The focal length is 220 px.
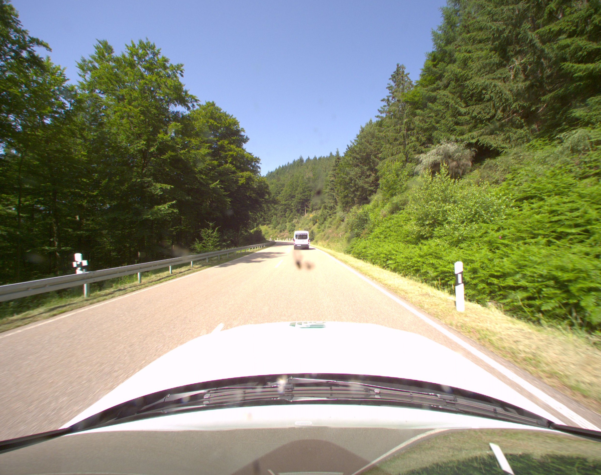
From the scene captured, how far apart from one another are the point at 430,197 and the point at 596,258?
7105mm

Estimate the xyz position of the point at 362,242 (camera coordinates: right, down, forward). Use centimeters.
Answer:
(482, 56, 1865)

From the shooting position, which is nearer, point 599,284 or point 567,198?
point 599,284

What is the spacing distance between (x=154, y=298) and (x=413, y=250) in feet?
32.8

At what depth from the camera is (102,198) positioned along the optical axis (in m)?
22.8

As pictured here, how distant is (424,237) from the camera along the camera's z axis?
40.2ft

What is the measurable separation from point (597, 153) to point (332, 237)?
137 ft

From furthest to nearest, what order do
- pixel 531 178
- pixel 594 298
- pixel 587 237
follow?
pixel 531 178
pixel 587 237
pixel 594 298

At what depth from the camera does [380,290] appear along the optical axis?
646 cm

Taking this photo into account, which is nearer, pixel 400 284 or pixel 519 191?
pixel 400 284

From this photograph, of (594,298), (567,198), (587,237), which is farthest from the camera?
(567,198)

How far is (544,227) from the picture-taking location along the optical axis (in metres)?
6.55

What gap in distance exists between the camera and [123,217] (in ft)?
72.5

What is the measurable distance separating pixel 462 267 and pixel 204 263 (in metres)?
13.0

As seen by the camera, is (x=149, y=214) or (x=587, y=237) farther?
(x=149, y=214)

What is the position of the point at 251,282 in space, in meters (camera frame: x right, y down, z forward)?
(-1.87, 1.59, 7.89)

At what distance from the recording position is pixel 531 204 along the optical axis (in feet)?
24.7

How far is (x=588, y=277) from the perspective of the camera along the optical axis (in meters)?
4.14

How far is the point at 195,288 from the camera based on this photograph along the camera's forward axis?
7.26 metres

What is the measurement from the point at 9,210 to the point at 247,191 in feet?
90.1

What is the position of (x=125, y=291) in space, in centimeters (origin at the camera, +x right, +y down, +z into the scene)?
(-559, 170, 701)

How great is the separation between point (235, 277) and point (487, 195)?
11673 mm

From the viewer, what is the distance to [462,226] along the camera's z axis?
30.5ft
